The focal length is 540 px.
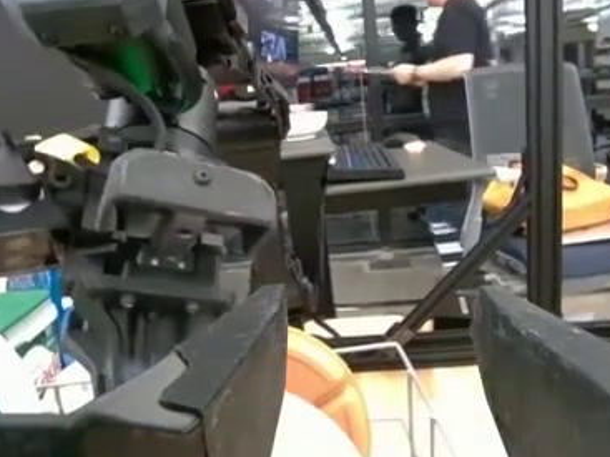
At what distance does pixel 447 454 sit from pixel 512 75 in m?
1.91

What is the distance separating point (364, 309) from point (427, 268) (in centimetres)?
70.9

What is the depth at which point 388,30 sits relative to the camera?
11.528 feet

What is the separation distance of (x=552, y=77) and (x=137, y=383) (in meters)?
0.69

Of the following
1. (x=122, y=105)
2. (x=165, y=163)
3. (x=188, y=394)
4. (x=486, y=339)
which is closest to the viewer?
(x=188, y=394)

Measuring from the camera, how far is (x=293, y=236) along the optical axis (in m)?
1.10

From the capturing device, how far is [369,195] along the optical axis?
43.61 inches

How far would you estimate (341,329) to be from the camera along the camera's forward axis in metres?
0.88

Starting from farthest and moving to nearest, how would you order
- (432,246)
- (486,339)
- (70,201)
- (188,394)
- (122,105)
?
(432,246) > (122,105) > (70,201) > (486,339) > (188,394)

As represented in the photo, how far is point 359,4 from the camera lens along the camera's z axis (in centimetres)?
349.1

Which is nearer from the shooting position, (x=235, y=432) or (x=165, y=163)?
(x=235, y=432)

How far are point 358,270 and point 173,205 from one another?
10.658ft

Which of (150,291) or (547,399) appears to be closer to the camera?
(547,399)

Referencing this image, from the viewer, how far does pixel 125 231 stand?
0.622ft

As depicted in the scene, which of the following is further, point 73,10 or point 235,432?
point 73,10

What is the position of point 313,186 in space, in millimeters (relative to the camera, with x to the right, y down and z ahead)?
(17, -85, 1094)

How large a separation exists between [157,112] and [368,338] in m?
0.61

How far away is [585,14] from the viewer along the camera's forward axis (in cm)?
339.0

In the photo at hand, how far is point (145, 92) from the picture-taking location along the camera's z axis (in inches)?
9.85

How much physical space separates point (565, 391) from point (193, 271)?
0.551 feet

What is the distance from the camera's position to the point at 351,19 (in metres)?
3.52

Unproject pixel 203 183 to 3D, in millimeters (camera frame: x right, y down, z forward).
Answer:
(-35, -16, 187)

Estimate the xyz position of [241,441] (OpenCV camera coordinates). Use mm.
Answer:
(-9, 29, 73)
